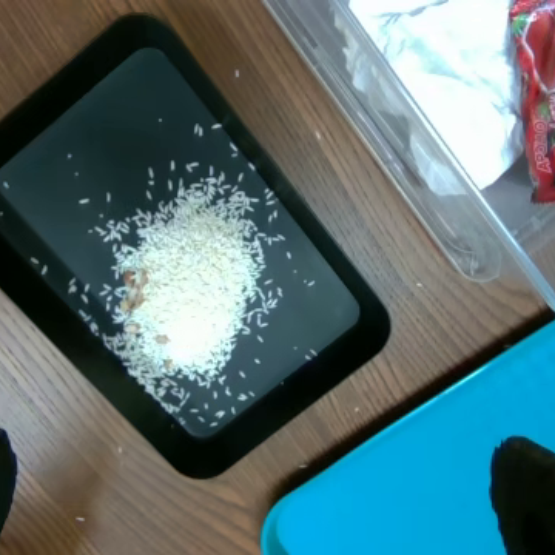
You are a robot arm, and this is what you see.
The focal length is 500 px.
- Is the black tray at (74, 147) positioned to the left or right of the gripper in this frame?
= left
- What is the depth gap between the gripper fingertips and the black tray, along the approach direction only, in meters? Leave out the unit.
= 0.277
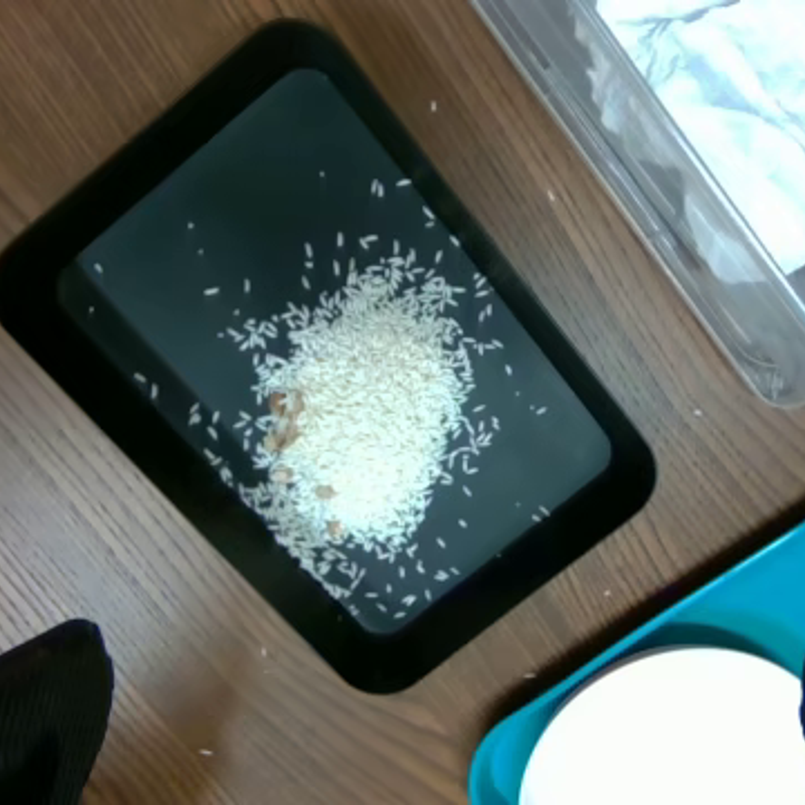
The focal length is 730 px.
- Is the black tray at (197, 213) positioned to the left or right of the gripper in this frame?
= left
- What is the depth gap between the gripper fingertips and the black tray, along the approach direction only, in meters? Leave out the unit.
= 0.275
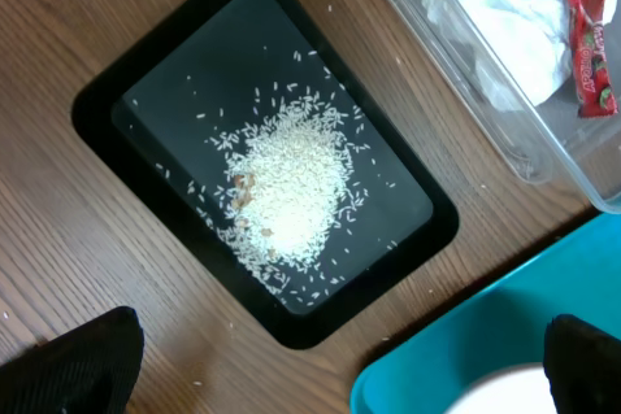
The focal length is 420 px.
- Is the black tray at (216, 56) positioned to the left or right of the gripper in this frame?
= left
- What is the depth gap between the gripper fingertips and the black tray, along the approach direction only, in meters? Leave out the unit.
= 0.279
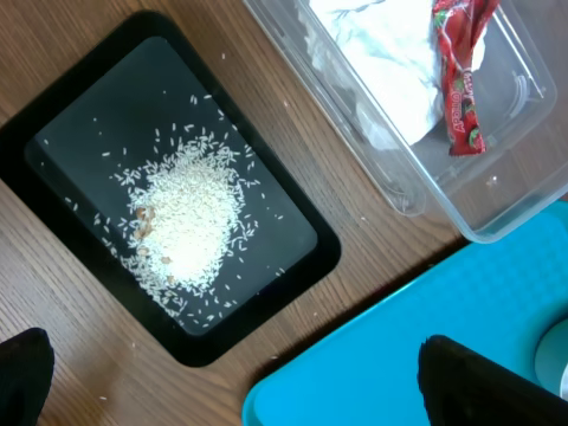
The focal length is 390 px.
- Is the black tray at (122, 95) positioned to the left or right of the gripper in this frame?
= left
- What is the depth gap between the gripper fingertips and the black tray, along the approach direction only, in meters? Leave out the unit.
= 0.280
